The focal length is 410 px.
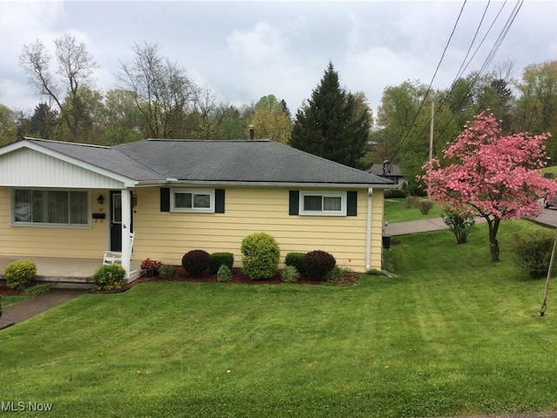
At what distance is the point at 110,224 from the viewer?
475 inches

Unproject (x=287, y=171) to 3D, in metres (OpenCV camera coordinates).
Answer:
(0.25, -1.06, 11.81)

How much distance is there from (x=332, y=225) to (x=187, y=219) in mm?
4116

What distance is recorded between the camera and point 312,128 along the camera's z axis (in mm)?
31753

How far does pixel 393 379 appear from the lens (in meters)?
4.15

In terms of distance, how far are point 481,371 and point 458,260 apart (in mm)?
10277

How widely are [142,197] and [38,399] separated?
835 centimetres

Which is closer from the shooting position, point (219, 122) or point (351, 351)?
point (351, 351)

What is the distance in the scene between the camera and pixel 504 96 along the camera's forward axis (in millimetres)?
51123

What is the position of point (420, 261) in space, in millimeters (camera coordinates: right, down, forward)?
(4853, 1812, 14193)

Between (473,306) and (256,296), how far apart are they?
14.4 ft

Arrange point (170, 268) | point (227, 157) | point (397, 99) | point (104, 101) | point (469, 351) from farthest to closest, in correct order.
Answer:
point (397, 99)
point (104, 101)
point (227, 157)
point (170, 268)
point (469, 351)

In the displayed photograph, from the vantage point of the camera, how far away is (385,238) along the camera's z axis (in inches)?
625

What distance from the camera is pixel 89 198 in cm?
1204

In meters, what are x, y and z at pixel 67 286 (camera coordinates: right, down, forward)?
(-5.02, 1.84, 9.86)

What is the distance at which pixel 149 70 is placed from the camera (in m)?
35.3

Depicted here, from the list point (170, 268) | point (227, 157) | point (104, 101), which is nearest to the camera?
point (170, 268)

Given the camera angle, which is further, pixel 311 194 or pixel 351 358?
pixel 311 194

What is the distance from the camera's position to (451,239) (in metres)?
17.7

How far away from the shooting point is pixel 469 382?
3.98 meters

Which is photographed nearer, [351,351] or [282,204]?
[351,351]

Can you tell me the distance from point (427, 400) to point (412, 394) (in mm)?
141

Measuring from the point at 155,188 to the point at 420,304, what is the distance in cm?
780
